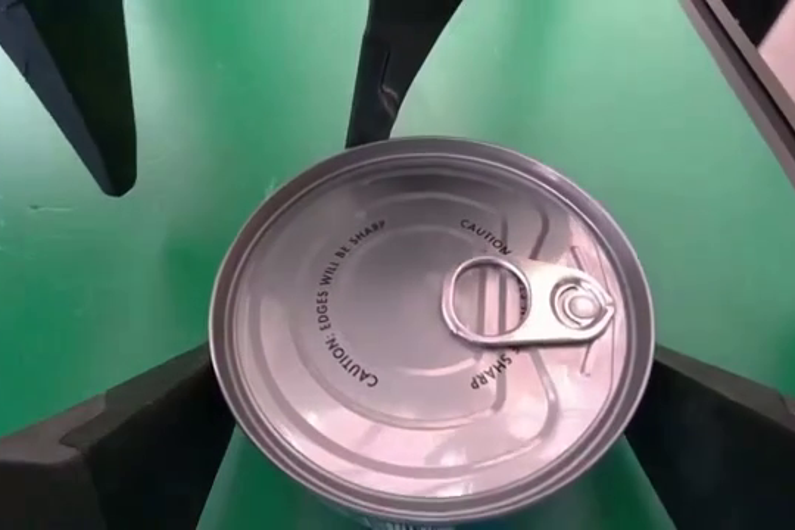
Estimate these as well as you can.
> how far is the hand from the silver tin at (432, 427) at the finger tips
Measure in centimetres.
Approximately 4.3 centimetres
